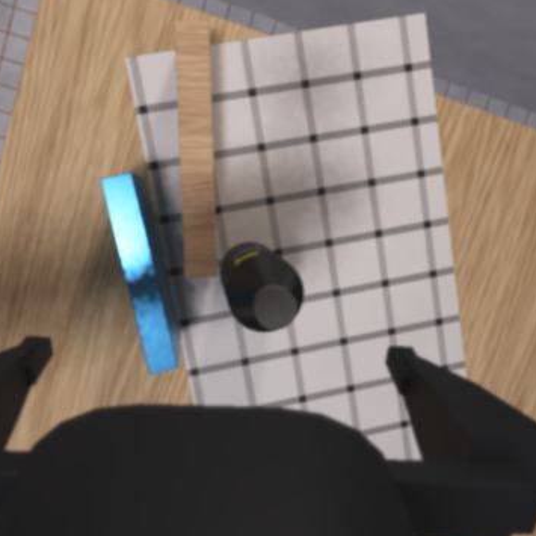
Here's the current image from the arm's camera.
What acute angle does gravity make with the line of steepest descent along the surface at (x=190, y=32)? Approximately 90 degrees.
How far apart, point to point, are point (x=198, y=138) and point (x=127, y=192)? Approximately 3.1 inches.
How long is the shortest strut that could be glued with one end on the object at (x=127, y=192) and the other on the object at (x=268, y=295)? Approximately 2.0 inches.
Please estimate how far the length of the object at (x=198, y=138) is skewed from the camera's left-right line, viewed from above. Approximately 89 degrees.
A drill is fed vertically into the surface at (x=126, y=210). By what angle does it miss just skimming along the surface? Approximately 90 degrees.
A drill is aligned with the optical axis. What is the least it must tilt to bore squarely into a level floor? Approximately 13 degrees.
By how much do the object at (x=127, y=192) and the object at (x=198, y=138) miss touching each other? Approximately 0.8 inches.
